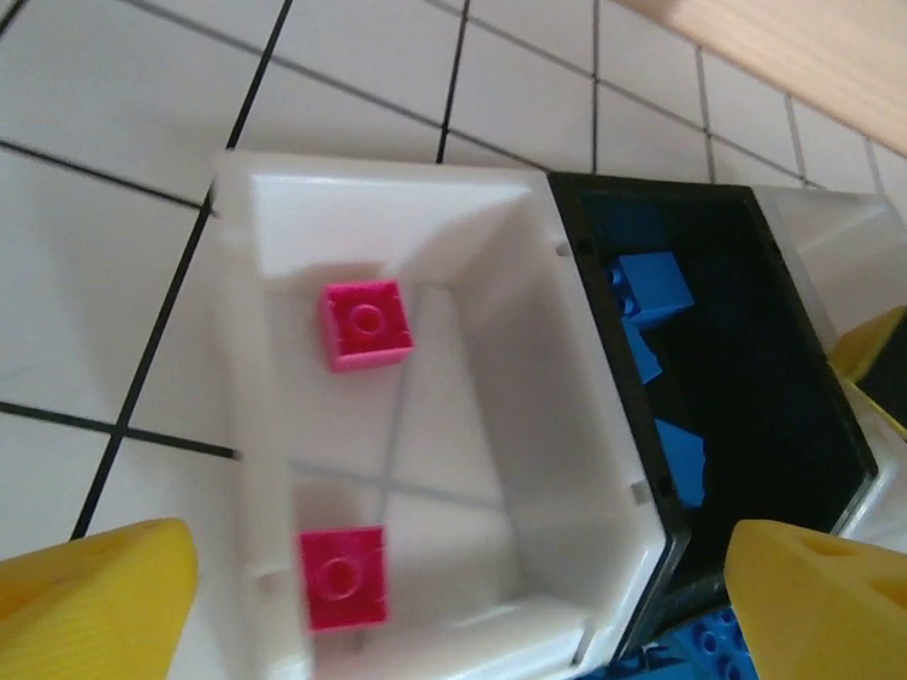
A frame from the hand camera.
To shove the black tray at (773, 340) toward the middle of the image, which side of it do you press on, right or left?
right
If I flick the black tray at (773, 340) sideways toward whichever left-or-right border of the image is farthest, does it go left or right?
left
